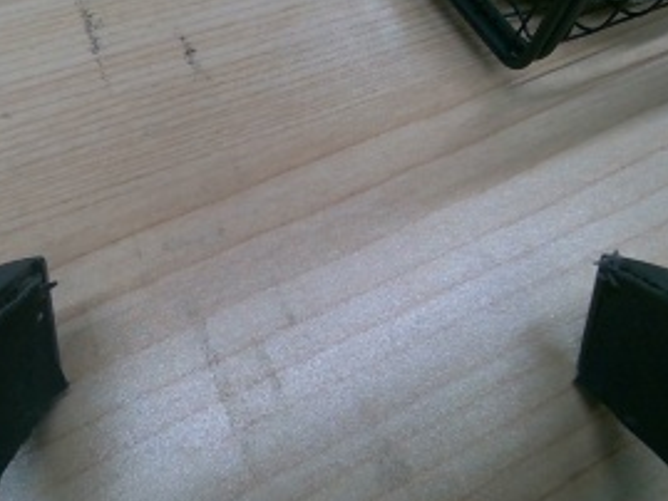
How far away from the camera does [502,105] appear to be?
5.21 inches

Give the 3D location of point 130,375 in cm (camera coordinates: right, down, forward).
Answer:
(-3.7, 2.3, 9.5)

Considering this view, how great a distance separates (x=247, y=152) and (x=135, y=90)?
1.30 inches

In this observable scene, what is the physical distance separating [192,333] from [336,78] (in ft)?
0.234

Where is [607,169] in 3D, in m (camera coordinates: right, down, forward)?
(0.059, -0.018, 0.127)

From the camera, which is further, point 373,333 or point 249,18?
point 249,18

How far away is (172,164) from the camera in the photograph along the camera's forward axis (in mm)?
116

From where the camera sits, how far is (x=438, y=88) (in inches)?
5.23

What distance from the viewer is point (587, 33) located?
144 millimetres

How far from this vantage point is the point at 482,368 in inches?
4.06

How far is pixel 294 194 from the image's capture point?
0.116 metres

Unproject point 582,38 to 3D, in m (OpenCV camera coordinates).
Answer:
(0.062, -0.054, 0.145)

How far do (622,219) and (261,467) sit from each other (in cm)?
8.9

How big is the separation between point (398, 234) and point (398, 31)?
2.34 inches

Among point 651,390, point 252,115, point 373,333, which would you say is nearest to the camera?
point 651,390

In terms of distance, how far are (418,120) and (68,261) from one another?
8.3cm

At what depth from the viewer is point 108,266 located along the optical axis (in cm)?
10.4

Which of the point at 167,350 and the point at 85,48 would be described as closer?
the point at 167,350

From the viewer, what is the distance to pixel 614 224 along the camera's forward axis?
120 millimetres

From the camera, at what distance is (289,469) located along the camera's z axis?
0.091m

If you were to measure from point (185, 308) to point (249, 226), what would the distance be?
0.072ft

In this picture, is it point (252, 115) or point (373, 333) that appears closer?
point (373, 333)

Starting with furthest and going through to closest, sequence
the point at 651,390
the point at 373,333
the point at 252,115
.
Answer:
the point at 252,115 > the point at 373,333 > the point at 651,390
